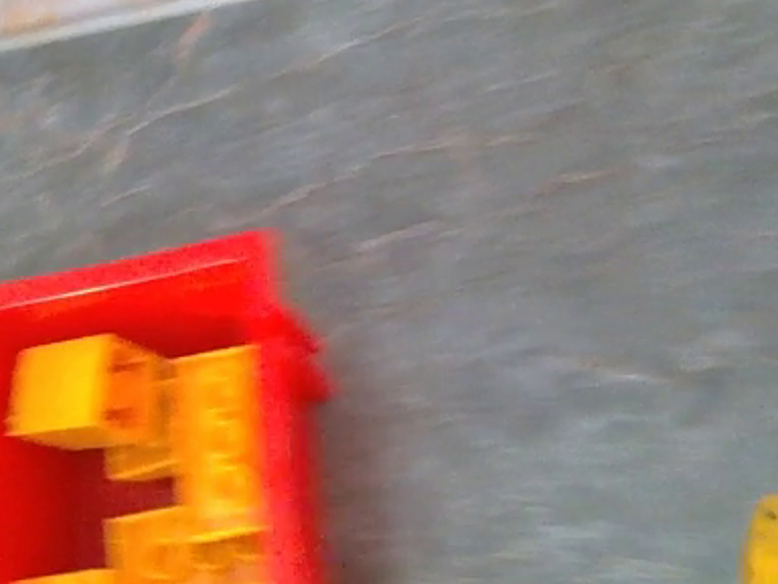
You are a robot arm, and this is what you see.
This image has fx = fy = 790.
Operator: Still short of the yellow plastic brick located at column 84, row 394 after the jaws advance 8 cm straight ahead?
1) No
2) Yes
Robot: 2
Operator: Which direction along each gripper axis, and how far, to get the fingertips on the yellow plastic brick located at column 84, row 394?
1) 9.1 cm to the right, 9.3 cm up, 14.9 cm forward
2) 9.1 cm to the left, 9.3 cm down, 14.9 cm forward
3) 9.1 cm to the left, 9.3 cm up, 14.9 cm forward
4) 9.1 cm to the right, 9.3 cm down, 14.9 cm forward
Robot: 2
